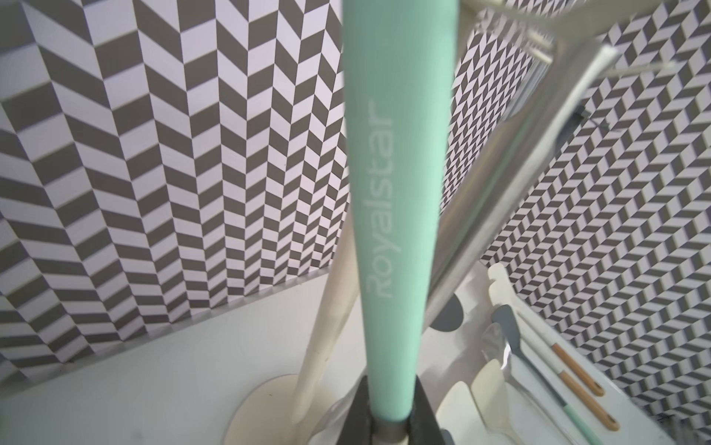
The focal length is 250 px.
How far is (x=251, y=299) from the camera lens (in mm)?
428

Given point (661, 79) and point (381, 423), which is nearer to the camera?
point (381, 423)

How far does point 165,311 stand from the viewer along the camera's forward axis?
0.34 m

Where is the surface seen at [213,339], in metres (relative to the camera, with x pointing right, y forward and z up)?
(-0.237, 0.366, -0.143)

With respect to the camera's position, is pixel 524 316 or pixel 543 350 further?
pixel 524 316

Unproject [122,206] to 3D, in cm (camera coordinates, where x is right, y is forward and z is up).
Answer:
(-24.1, 23.7, 2.7)

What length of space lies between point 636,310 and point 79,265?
0.99m

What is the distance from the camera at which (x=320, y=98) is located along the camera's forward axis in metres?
0.30

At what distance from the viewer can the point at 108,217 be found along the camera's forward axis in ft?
0.77

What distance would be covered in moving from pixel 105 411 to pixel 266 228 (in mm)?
258

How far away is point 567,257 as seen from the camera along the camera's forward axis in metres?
0.67

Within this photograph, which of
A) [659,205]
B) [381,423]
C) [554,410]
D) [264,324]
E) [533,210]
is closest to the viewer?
[381,423]

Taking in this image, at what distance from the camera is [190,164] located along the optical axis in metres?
0.25

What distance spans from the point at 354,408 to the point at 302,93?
30.3 centimetres

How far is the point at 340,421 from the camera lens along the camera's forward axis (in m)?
0.18

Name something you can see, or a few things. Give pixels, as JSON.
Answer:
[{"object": "mint handle", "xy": [392, 193]}]

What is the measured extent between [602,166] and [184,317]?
0.89 m

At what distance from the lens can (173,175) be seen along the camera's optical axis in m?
0.25
